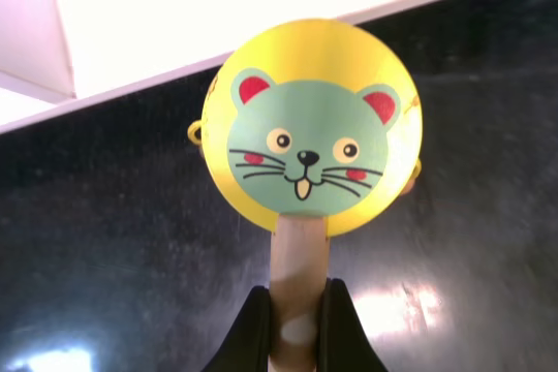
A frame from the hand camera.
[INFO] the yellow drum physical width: 2.0 in
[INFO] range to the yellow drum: 3.0 in
